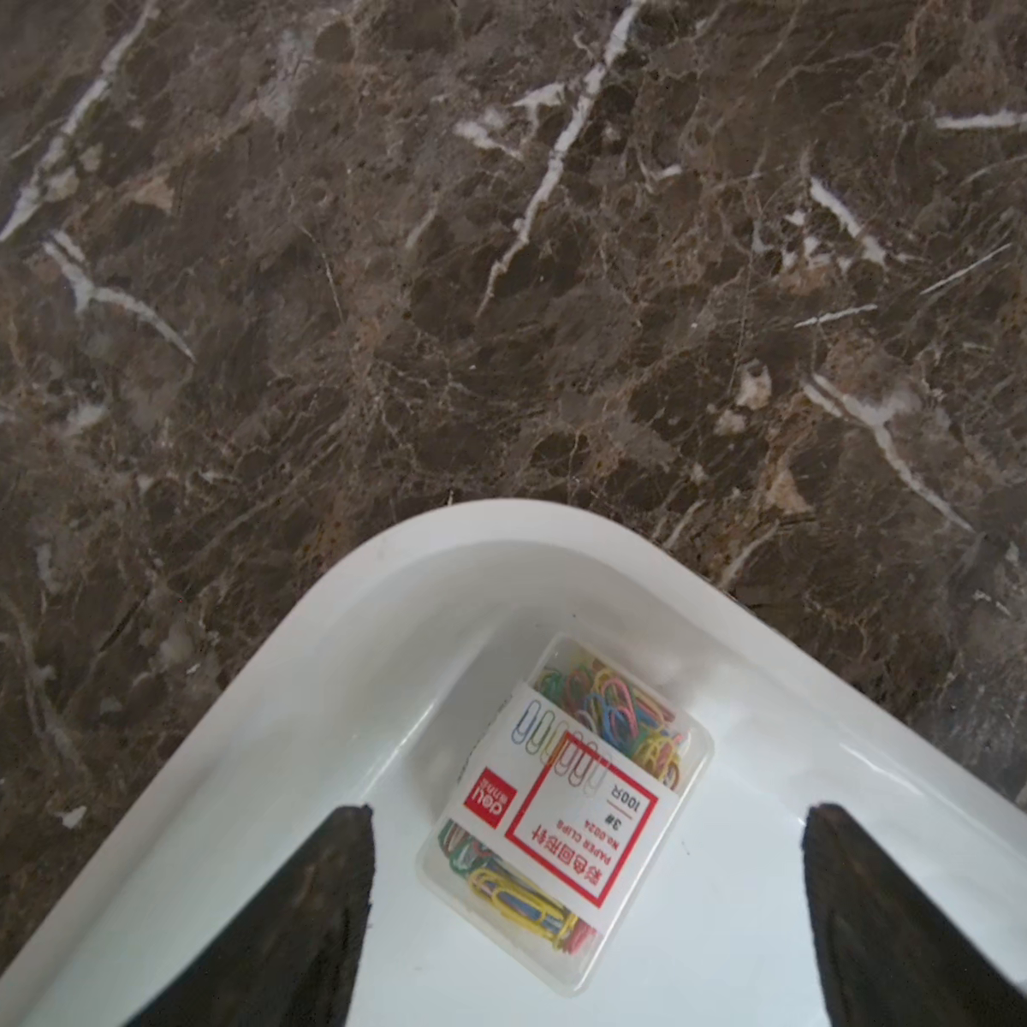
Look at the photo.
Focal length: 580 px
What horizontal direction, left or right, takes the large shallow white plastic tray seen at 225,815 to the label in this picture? right
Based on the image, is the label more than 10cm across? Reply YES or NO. NO
